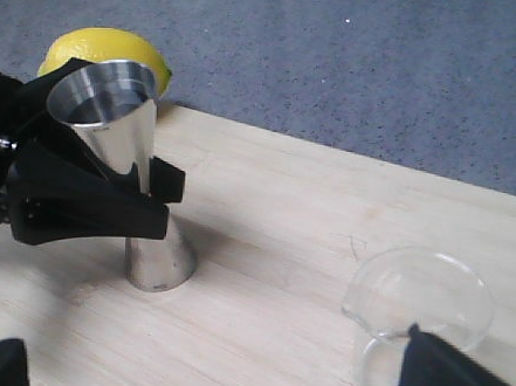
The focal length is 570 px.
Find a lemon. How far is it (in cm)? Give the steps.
Location: (91, 45)
Edges: (50, 47), (166, 65)
Size in pixels = √((166 - 50)² + (65 - 47)²) = 117 px
Actual size ≈ 7.9 cm
Depth = focal length · actual size / size in pixels = 570 · 7.9 / 117 = 38.5 cm
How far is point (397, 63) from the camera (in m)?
0.465
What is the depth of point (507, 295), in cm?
27.6
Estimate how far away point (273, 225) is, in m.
0.332
